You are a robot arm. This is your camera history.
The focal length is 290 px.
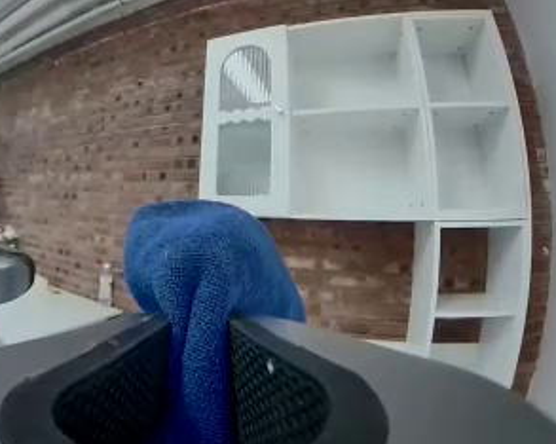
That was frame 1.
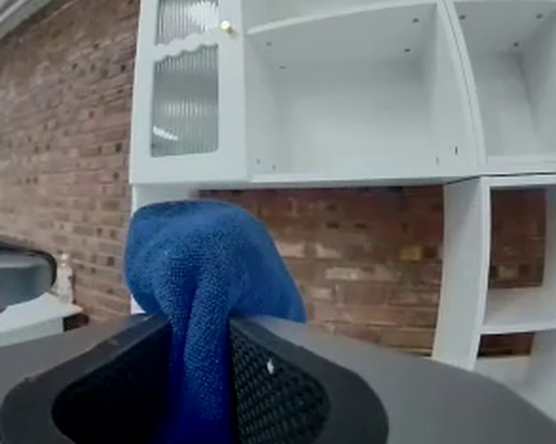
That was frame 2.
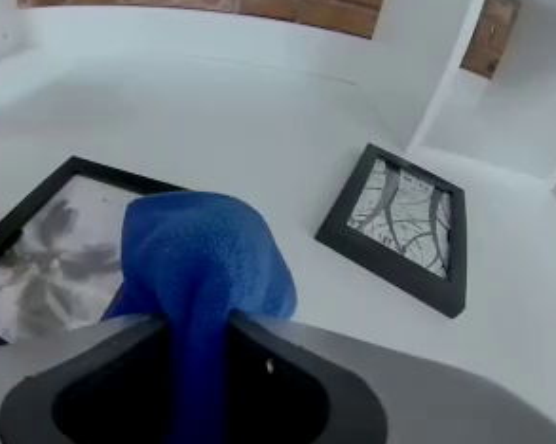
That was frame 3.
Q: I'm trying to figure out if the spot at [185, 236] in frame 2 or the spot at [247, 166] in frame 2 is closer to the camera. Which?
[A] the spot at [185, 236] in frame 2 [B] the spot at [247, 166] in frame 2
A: A
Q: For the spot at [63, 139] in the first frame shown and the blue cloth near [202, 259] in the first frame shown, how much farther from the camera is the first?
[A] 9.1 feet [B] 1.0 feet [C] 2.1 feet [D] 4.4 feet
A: D
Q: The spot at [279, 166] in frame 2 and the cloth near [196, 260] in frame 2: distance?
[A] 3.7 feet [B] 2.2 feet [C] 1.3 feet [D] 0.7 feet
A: B
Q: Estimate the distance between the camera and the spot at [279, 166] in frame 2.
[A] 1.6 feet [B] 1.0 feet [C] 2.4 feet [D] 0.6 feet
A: C
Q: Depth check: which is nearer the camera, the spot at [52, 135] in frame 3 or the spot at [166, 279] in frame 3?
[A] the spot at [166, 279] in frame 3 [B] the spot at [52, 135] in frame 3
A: A
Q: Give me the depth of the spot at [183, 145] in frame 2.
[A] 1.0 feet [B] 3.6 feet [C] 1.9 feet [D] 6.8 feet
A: C
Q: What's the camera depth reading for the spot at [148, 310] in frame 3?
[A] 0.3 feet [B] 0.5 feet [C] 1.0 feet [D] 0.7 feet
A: A
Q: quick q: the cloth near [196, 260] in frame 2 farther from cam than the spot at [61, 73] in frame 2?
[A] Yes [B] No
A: B
